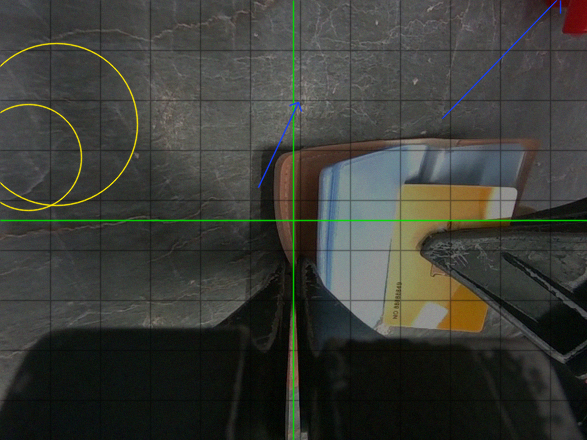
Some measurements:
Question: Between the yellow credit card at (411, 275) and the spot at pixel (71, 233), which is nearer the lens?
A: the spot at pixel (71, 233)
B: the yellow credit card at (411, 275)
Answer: A

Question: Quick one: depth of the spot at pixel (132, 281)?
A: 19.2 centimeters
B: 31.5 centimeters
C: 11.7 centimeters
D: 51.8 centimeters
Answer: C

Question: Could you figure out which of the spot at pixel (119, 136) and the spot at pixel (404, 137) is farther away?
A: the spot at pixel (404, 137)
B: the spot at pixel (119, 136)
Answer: A

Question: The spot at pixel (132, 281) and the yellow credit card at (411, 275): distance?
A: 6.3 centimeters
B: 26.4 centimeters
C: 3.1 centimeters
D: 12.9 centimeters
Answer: D

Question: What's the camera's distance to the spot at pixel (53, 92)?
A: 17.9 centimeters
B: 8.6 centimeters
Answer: B

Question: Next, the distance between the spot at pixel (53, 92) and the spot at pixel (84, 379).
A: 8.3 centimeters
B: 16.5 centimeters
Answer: A

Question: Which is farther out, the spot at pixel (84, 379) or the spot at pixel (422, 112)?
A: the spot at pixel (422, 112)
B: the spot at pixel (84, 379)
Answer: A

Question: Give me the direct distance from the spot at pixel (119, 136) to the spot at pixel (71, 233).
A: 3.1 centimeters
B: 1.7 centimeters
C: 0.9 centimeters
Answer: A

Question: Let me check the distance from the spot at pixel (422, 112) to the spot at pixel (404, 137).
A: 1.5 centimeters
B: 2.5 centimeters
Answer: A

